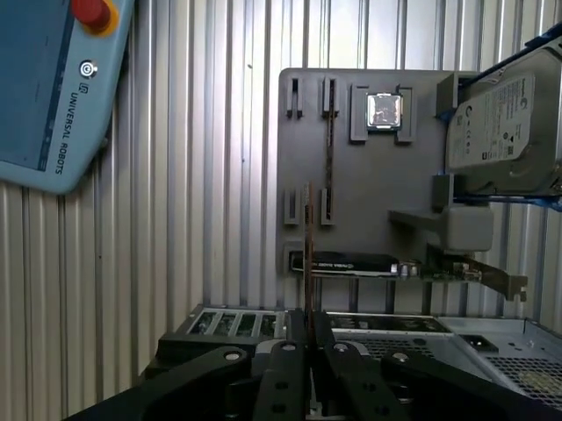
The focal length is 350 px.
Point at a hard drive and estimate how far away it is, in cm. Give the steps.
Position in the image: (504, 135)
Edges: (504, 66), (504, 195)
Span in pixels = 195 − 66 = 129 px
True span ≈ 9.8 cm
Depth = focal length × true span ÷ span in pixels = 350 × 9.8 ÷ 129 = 26.6 cm
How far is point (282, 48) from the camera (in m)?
0.35
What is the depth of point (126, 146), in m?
0.36
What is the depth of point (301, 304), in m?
0.37
